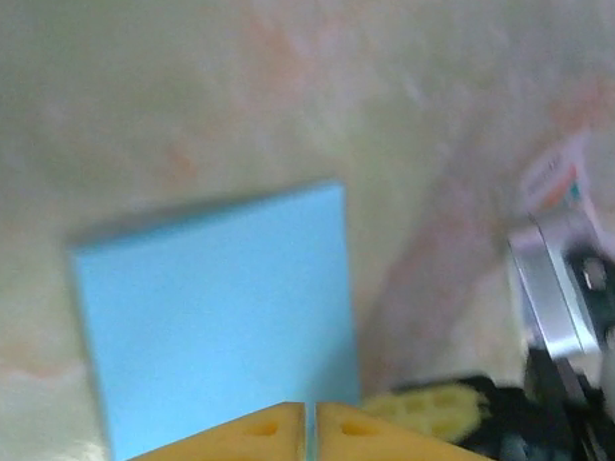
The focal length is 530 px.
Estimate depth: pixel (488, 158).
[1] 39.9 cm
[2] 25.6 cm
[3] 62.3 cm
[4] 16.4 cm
[2]
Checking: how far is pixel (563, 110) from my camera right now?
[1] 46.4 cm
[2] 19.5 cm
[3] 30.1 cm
[3]
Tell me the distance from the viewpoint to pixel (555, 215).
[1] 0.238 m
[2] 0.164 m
[2]
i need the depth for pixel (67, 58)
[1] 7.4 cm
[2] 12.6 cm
[2]
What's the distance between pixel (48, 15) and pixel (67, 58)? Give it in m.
0.010 m
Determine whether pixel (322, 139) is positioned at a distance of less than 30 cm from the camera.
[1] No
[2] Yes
[2]
